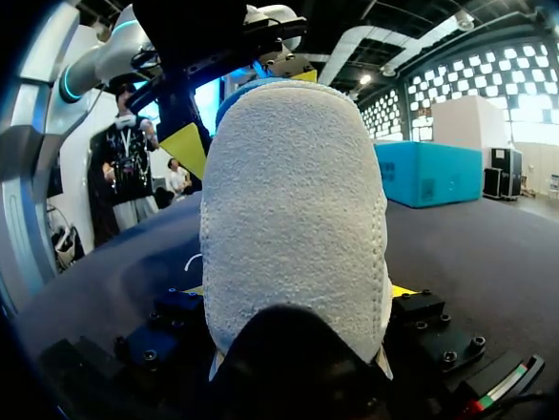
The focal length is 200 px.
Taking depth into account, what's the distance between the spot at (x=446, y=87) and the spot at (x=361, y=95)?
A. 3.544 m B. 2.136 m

A. 3.544 m

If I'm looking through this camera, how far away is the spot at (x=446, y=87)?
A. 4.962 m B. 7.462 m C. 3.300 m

C. 3.300 m

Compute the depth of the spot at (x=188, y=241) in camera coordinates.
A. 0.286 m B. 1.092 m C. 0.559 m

A. 0.286 m

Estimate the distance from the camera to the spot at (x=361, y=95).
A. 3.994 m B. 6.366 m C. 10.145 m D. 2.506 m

B. 6.366 m

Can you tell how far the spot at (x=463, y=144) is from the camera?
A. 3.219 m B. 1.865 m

A. 3.219 m

